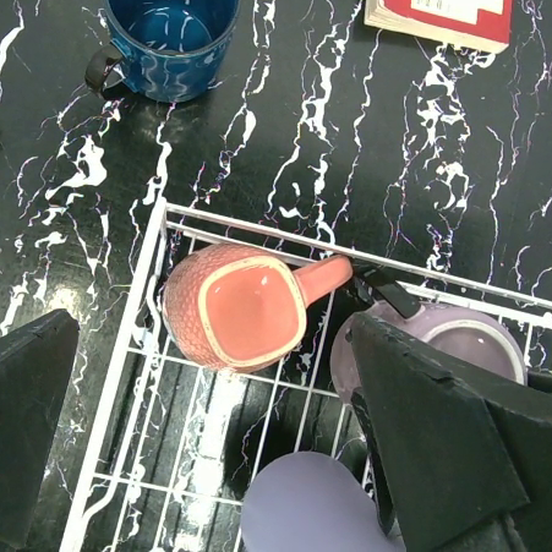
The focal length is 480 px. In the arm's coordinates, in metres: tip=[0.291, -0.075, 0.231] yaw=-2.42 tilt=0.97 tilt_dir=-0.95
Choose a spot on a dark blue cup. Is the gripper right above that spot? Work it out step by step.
Dark blue cup: at (169, 12)
Going straight down, the gripper lands at: (195, 319)
Gap right in the image ~ -0.013 m
Gap up in the image ~ 0.234 m
Image right, in the arm's axes = (cos(yaw), sin(yaw)) = (cos(-2.42), sin(-2.42)) = (-0.751, -0.661)
Image up, in the arm's axes = (-sin(yaw), cos(yaw)) = (0.661, -0.751)
Move = gap right * image right + gap up * image up = -0.013 * (-0.751, -0.661) + 0.234 * (0.661, -0.751) = (0.164, -0.167) m
Goal = tip + move = (0.291, -0.075) + (0.164, -0.167) = (0.455, -0.242) m
Distance to move = sqrt(0.164**2 + (-0.167)**2) = 0.234 m
Lined up (within 0.02 m)? 0.234 >= 0.02, so no
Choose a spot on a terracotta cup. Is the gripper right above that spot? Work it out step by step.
Terracotta cup: at (235, 304)
Going straight down, the gripper lands at: (195, 319)
Gap right in the image ~ 0.019 m
Gap up in the image ~ 0.007 m
Image right, in the arm's axes = (cos(yaw), sin(yaw)) = (cos(-2.42), sin(-2.42)) = (-0.751, -0.661)
Image up, in the arm's axes = (-sin(yaw), cos(yaw)) = (0.661, -0.751)
Move = gap right * image right + gap up * image up = 0.019 * (-0.751, -0.661) + 0.007 * (0.661, -0.751) = (-0.010, -0.018) m
Goal = tip + move = (0.291, -0.075) + (-0.010, -0.018) = (0.281, -0.093) m
Distance to move = sqrt((-0.010)**2 + (-0.018)**2) = 0.021 m
Lined up (within 0.02 m)? 0.021 >= 0.02, so no
